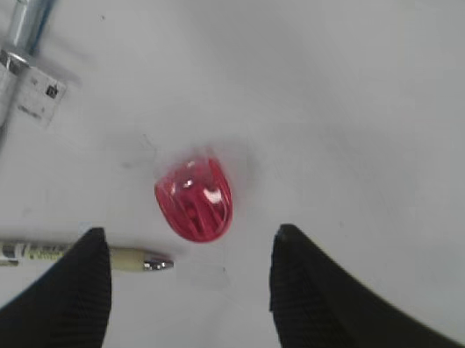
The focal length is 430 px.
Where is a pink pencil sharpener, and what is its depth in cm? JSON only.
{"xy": [194, 198], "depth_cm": 22.5}
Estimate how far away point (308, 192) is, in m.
0.24
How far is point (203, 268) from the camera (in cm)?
25.2
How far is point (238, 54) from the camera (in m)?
0.22
